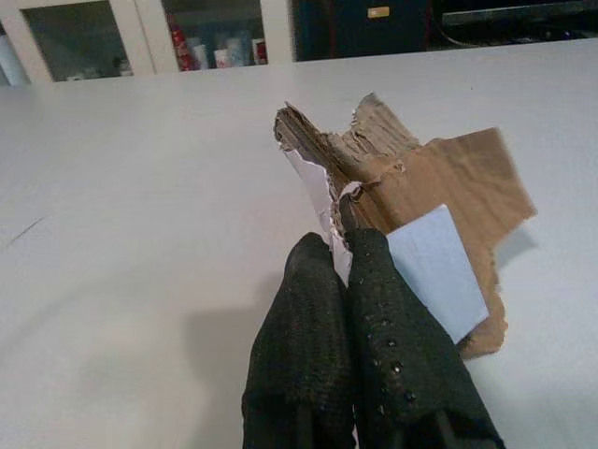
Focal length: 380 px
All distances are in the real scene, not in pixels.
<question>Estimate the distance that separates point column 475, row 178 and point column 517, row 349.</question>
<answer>7.0 centimeters.</answer>
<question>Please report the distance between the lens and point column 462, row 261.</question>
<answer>12.5 centimeters.</answer>
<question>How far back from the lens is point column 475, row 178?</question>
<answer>14.8 centimeters.</answer>
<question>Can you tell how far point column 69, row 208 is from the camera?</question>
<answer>28.1 centimeters.</answer>
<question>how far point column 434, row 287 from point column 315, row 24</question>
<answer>100.5 centimeters.</answer>
